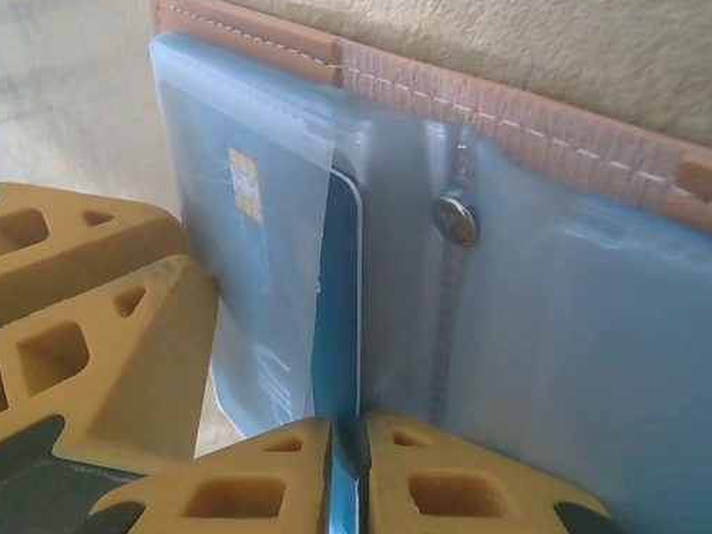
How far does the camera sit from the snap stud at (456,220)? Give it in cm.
The snap stud at (456,220) sits about 6.5 cm away.
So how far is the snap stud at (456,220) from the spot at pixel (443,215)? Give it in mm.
I'd say 2 mm.
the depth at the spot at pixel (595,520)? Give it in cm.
Maybe 6.3 cm.
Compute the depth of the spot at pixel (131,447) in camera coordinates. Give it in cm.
8.9 cm or so.
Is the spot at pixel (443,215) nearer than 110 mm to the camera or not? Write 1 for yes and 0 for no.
1
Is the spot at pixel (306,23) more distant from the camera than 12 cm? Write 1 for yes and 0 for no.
0
